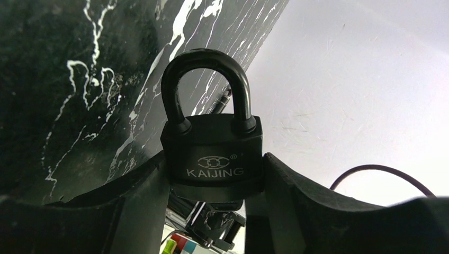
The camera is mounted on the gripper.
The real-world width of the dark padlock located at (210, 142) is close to 5.0 cm.
